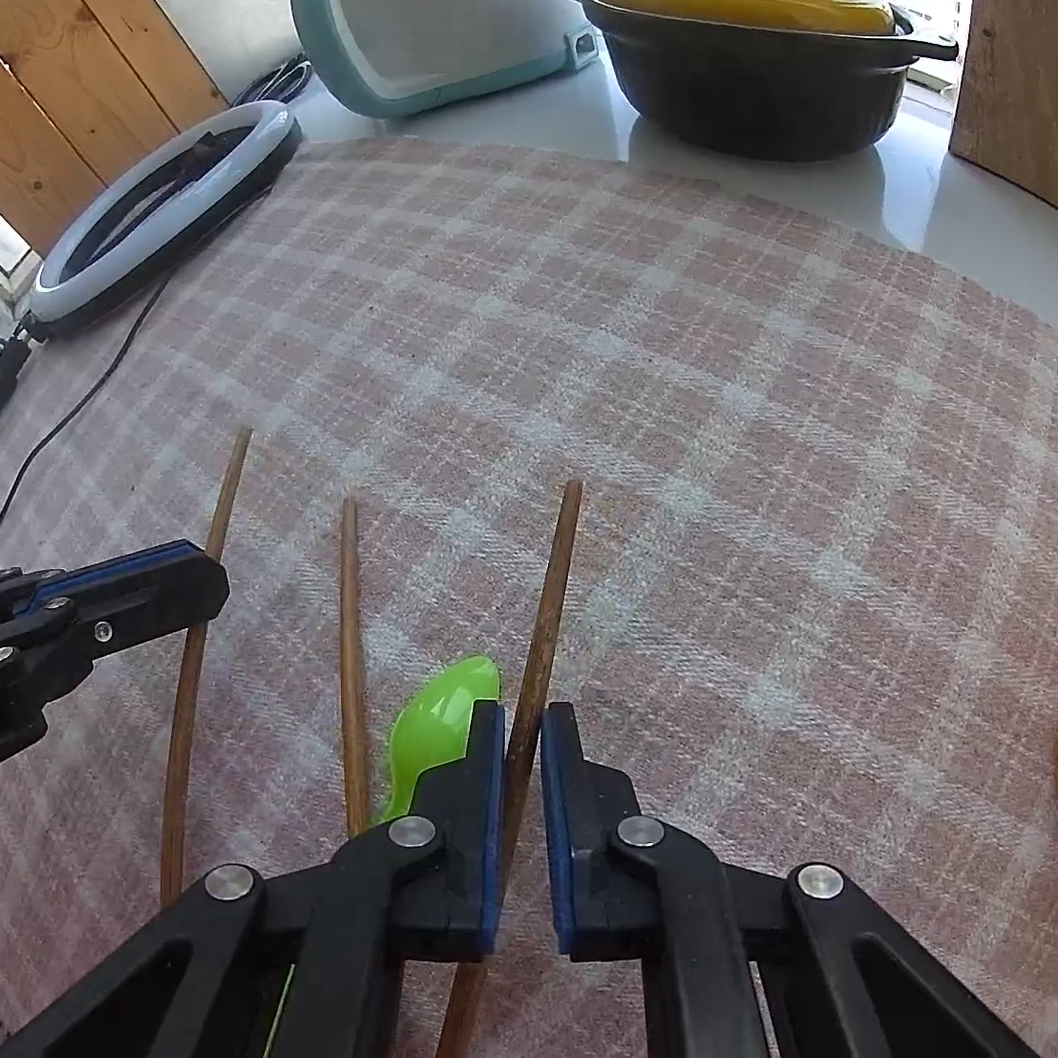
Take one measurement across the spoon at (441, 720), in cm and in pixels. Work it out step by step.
Real size: about 4.1 cm
Edges: (389, 777), (495, 664)
Size in the image = sqrt((495 - 389)^2 + (777 - 664)^2) = 155 px
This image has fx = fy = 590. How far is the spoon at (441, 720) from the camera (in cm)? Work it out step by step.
Depth = focal length * real size / size in the image = 590 * 4.1 / 155 = 15.6 cm
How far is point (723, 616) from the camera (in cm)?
14.4
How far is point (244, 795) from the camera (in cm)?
15.8
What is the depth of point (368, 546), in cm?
17.8
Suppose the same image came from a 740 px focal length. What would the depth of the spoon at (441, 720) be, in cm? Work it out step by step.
Depth = focal length * real size / size in the image = 740 * 4.1 / 155 = 19.6 cm
